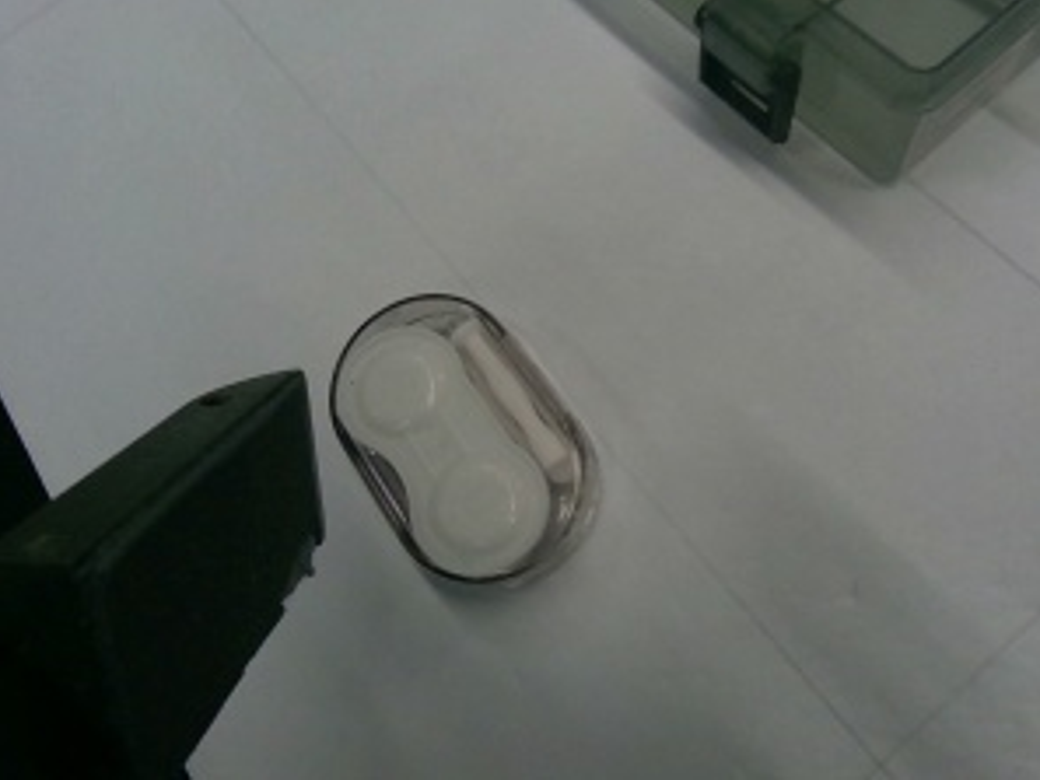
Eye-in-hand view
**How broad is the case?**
4.0 centimetres

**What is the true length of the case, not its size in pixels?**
6.4 centimetres

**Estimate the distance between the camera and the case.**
15.2 centimetres

